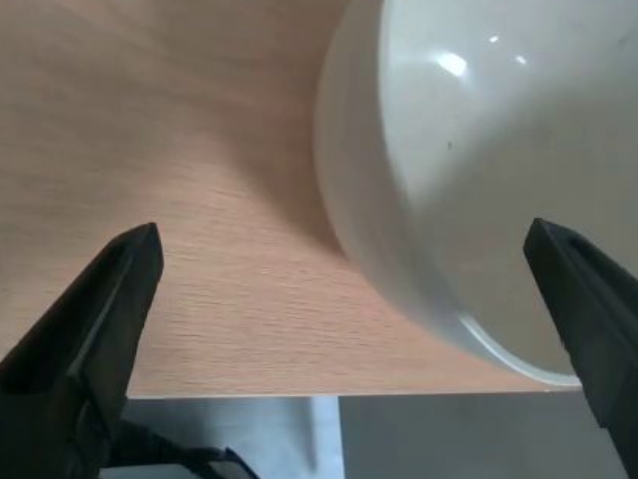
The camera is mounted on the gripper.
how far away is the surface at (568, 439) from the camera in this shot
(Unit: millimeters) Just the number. 543
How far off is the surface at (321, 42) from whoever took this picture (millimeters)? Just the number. 160
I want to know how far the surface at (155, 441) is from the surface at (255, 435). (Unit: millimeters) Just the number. 197
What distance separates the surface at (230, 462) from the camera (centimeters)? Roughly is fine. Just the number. 82
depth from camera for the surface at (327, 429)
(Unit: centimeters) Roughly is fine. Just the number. 98
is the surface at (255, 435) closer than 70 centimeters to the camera No
